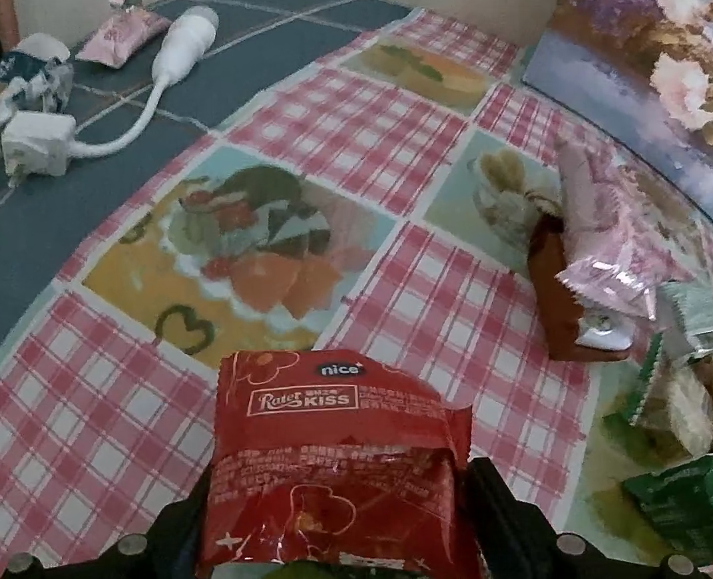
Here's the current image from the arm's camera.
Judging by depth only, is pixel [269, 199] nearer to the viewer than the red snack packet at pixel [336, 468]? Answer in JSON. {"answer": false}
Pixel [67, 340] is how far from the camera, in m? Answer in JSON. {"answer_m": 0.146}
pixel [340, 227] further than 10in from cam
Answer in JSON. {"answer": false}
